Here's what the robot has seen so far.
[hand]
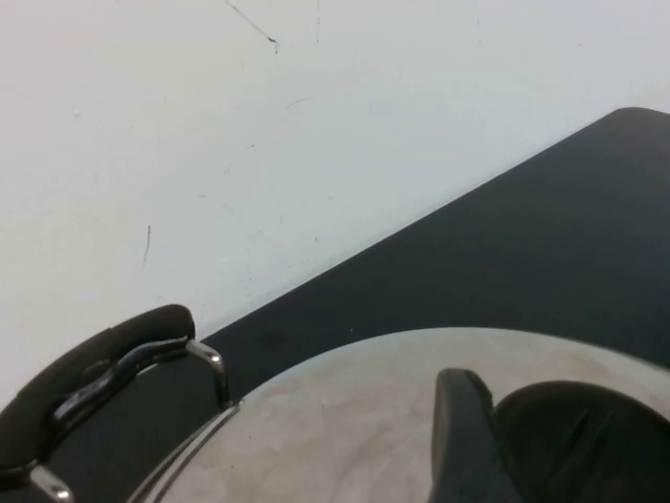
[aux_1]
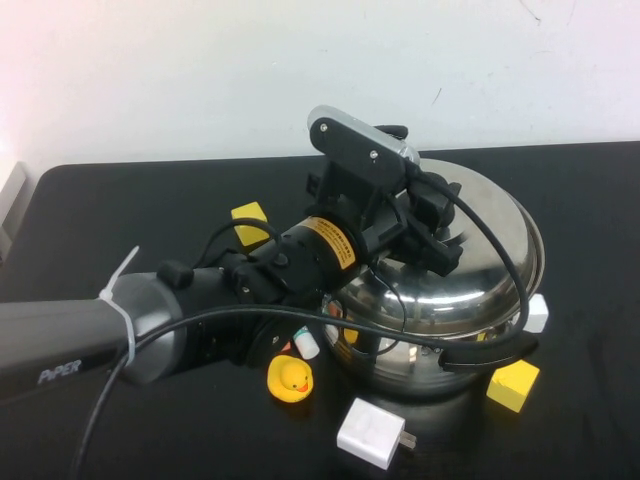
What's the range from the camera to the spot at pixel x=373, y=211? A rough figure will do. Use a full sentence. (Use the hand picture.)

The spot at pixel x=373, y=211 has a depth from the camera of 545 millimeters.

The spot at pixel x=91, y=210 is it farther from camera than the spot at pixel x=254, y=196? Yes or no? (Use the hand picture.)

No

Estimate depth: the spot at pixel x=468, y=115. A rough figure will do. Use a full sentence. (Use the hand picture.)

The estimated depth of the spot at pixel x=468, y=115 from the camera is 581 millimeters.

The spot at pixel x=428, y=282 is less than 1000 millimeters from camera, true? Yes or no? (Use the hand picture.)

Yes

